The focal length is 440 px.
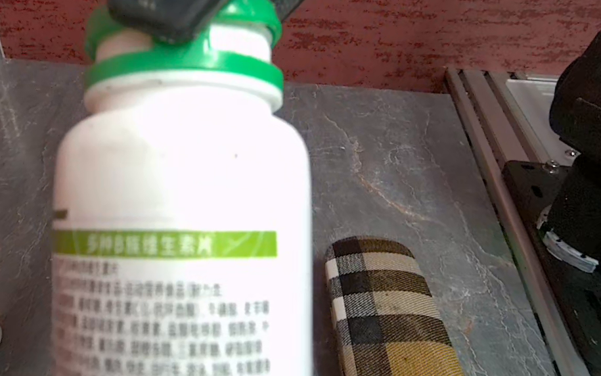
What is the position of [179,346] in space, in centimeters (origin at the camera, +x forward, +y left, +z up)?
(6.7, 1.9, -2.3)

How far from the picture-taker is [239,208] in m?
0.072

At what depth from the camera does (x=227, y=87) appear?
7.7cm

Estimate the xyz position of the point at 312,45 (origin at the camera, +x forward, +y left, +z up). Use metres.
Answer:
(0.647, -0.010, 0.190)

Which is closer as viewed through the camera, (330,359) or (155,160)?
(155,160)

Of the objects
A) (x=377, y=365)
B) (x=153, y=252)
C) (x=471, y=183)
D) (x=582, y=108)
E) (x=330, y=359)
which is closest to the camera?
(x=153, y=252)

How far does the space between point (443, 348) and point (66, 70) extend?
0.574 metres

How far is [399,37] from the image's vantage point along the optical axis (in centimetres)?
63.8

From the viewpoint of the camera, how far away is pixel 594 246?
1.220 feet

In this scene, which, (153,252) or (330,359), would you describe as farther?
(330,359)

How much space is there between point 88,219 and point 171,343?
0.90 inches

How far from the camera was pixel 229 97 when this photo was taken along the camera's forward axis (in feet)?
0.251

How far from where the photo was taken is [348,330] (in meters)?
0.288

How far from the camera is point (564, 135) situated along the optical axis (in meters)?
0.347

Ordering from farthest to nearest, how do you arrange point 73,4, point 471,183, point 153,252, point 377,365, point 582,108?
point 73,4 > point 471,183 > point 582,108 > point 377,365 > point 153,252

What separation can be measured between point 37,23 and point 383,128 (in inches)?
22.13

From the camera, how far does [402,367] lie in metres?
0.271

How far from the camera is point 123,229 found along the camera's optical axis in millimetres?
67

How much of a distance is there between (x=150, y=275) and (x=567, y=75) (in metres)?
0.347

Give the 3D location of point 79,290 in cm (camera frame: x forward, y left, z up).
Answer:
(6.9, 3.7, -1.6)

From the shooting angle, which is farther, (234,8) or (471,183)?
(471,183)

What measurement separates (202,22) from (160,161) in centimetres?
2.3

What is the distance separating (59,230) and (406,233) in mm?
359
